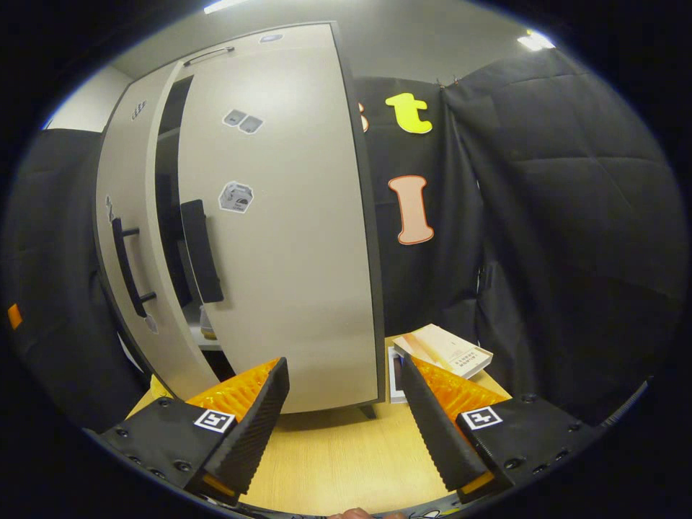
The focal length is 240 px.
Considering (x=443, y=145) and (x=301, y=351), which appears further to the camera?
(x=443, y=145)

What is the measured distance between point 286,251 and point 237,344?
172 millimetres

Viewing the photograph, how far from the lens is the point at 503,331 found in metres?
0.766

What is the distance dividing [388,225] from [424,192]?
9.25 inches

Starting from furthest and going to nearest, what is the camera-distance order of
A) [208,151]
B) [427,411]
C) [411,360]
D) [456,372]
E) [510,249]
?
[510,249]
[456,372]
[208,151]
[411,360]
[427,411]

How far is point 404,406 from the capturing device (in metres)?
0.453

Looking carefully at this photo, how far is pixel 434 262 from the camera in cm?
91.9

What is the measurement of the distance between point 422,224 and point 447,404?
0.853 meters

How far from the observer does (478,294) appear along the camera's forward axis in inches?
35.26

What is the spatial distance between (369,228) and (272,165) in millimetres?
161

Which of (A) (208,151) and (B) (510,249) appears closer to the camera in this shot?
(A) (208,151)

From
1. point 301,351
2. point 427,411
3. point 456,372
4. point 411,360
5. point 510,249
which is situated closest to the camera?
point 427,411

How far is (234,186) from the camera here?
247mm

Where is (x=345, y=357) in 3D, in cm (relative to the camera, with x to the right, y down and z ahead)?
(0.0, 18.0, 34.2)

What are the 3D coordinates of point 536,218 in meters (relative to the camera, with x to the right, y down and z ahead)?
(0.632, -0.161, 0.554)

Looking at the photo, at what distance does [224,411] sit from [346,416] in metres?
0.520

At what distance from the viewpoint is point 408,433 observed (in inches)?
14.08

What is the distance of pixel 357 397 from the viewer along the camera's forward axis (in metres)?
0.374

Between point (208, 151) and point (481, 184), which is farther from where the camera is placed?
point (481, 184)

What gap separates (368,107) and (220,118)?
0.782 m

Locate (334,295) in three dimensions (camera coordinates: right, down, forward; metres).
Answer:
(-0.016, 0.056, 0.315)

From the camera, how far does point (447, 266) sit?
924 millimetres

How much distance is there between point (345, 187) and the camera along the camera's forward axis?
28.9cm
